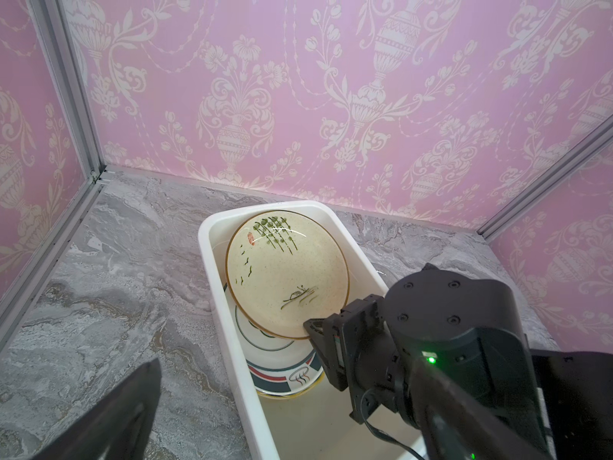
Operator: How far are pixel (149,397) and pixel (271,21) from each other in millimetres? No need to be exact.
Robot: 554 mm.
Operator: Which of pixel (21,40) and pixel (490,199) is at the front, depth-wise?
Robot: Pixel (21,40).
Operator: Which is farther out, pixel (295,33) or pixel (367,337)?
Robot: Pixel (295,33).
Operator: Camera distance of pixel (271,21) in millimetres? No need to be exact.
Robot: 459 mm.
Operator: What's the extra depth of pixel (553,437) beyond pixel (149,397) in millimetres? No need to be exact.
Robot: 82 mm.
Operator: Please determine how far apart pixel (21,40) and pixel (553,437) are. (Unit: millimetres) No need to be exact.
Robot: 737 mm.
